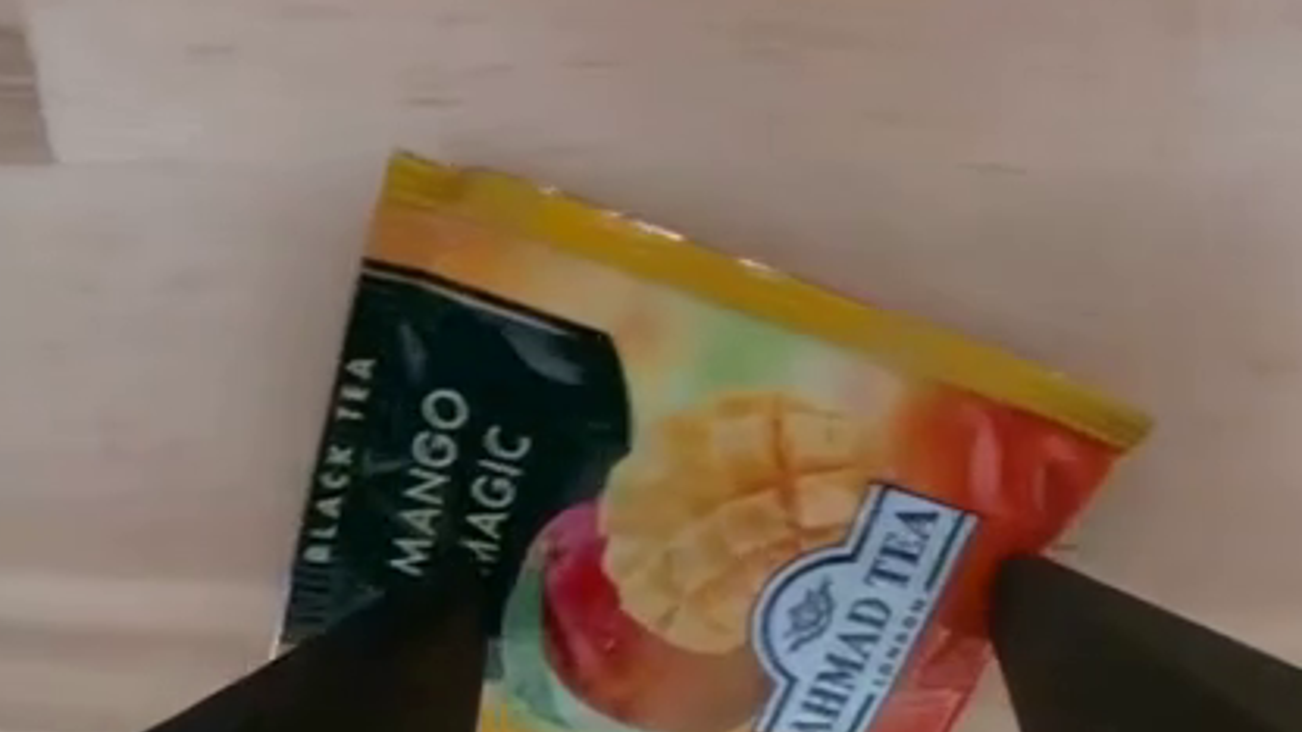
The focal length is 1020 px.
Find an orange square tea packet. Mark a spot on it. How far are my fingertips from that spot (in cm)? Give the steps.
Where the fingertips would meet: at (753, 608), depth ≈ 11.0 cm
Orange square tea packet: at (718, 464), depth ≈ 9.9 cm
Ahead = object depth − fingertip depth = 9.9 − 11.0 = -1.1 cm
Right of the fingertips ≈ -0.4 cm
Down from the fingertips ≈ -1.6 cm
Total distance = √(ahead² + right² + down²) = √((-1.1)² + (-0.4)² + (-1.6)²) = 2.0 cm
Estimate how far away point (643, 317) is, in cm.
9.4
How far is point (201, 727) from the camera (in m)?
0.068
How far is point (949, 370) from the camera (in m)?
0.095
